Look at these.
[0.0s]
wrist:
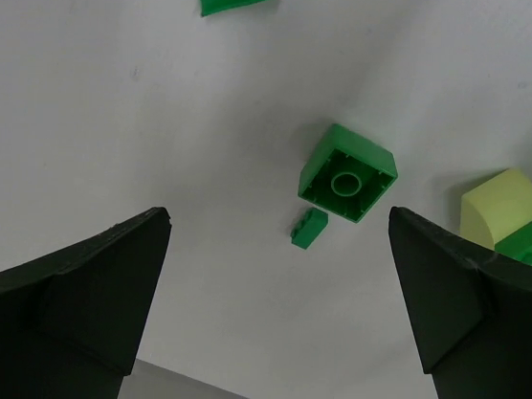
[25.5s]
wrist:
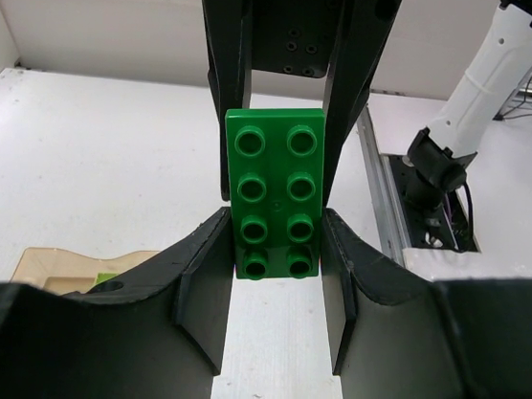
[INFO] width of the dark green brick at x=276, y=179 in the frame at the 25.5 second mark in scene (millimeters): 31
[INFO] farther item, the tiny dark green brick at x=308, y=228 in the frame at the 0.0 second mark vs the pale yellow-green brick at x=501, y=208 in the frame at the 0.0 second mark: tiny dark green brick
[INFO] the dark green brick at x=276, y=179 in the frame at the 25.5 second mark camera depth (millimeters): 124
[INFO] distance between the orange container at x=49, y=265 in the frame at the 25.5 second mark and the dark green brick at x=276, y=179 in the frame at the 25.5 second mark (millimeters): 449
